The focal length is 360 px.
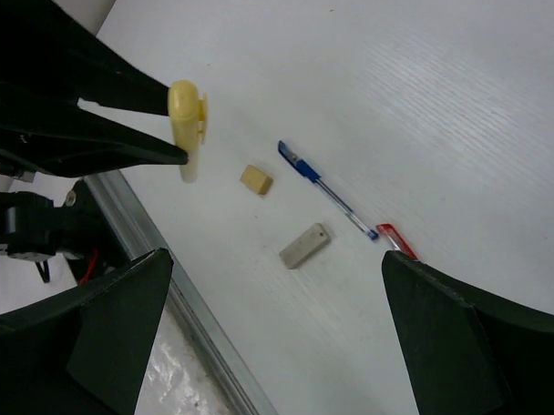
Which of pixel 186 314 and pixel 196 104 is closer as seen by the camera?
pixel 196 104

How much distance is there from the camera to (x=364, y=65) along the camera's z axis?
36.0cm

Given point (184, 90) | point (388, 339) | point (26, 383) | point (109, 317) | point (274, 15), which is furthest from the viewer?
point (274, 15)

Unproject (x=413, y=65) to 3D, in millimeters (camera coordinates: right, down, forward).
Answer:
(127, -133, 334)

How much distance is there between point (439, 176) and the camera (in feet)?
1.018

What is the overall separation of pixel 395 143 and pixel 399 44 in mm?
99

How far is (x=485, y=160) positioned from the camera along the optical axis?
29.3 centimetres

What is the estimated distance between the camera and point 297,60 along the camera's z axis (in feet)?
1.324

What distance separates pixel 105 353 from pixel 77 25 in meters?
0.155

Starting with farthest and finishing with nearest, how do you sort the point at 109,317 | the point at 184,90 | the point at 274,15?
the point at 274,15
the point at 184,90
the point at 109,317

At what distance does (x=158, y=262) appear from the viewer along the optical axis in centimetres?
13.6

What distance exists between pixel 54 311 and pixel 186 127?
0.378 ft

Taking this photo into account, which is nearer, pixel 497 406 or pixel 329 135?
pixel 497 406

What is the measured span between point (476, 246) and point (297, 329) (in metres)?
0.183

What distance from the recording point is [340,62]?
14.76 inches

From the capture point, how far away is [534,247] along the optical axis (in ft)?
0.882

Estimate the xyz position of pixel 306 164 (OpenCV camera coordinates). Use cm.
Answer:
(3.1, -4.5, 37.4)

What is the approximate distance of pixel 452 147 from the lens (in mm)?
308

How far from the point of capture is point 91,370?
0.288 feet

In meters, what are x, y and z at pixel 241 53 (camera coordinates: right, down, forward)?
(-0.044, -0.194, 0.449)

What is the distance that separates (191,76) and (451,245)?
389 mm

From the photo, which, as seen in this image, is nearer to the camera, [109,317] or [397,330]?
[109,317]

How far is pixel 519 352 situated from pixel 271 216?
1.102 feet
